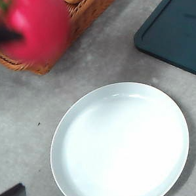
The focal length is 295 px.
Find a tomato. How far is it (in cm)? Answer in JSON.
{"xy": [33, 17], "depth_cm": 25.3}
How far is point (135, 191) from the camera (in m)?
0.360
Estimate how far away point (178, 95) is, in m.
0.410
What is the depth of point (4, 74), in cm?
52.9
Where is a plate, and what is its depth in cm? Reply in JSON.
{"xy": [120, 148], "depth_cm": 39.3}
